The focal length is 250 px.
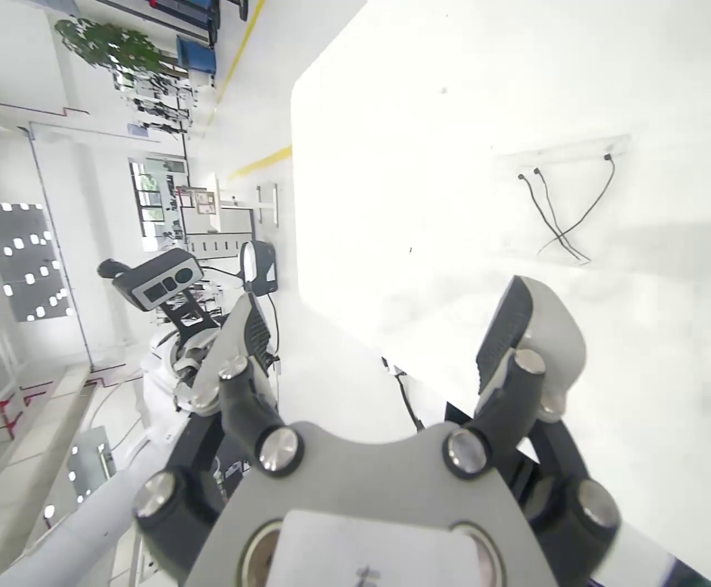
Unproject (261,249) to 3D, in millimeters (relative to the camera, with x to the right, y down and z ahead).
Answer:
(-1331, -291, 2859)

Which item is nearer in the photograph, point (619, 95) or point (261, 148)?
point (619, 95)

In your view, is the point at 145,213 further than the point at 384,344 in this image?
Yes

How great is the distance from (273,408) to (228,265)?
3931 mm

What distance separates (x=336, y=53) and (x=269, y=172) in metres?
2.751

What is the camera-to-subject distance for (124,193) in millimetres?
4975

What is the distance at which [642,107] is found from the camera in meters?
0.180

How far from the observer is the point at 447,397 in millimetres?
358

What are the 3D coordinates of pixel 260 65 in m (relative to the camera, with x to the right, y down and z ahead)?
(-1.239, -2.222, 2.634)

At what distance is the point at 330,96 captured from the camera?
0.498m

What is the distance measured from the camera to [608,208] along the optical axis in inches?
7.91

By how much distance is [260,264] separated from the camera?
111.90 inches

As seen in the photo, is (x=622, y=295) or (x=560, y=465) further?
(x=622, y=295)

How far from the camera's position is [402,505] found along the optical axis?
52 millimetres

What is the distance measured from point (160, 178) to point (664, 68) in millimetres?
7134

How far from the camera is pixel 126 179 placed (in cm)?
495.8

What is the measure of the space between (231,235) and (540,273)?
3720mm
